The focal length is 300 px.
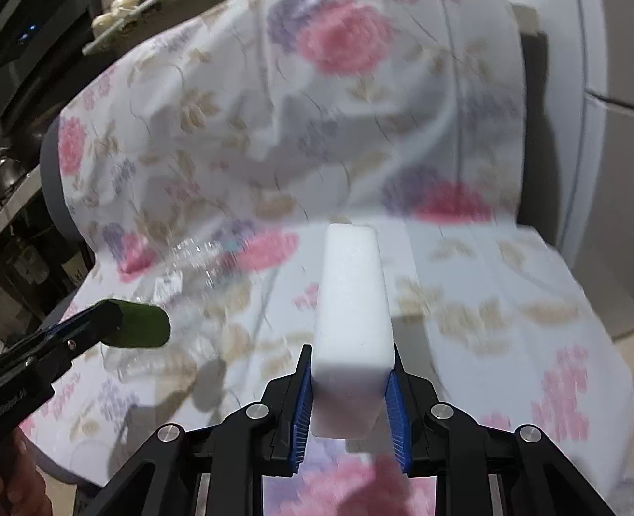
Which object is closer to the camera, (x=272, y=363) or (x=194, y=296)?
(x=272, y=363)

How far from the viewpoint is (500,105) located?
264 mm

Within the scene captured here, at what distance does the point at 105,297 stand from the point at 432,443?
0.53m

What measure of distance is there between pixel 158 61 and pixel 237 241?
0.978 ft

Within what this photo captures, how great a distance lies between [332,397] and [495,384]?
0.13 metres

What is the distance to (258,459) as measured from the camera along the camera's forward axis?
0.06 metres

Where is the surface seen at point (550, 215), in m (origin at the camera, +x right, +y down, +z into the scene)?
(0.422, -0.087, 0.419)

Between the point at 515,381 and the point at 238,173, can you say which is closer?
the point at 515,381

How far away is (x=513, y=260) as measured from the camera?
0.805 ft

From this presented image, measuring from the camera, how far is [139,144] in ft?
1.14

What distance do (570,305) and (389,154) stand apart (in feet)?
0.85

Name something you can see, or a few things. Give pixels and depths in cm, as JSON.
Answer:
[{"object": "white foam block", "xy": [351, 308], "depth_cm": 11.9}]

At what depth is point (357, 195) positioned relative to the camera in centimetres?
38.2

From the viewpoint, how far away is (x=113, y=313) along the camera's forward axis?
14.7 centimetres

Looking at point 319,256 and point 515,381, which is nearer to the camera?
point 515,381

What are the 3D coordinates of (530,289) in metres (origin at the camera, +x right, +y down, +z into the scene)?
(0.185, 0.024, 0.211)

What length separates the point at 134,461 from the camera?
51mm

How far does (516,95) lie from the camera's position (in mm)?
250
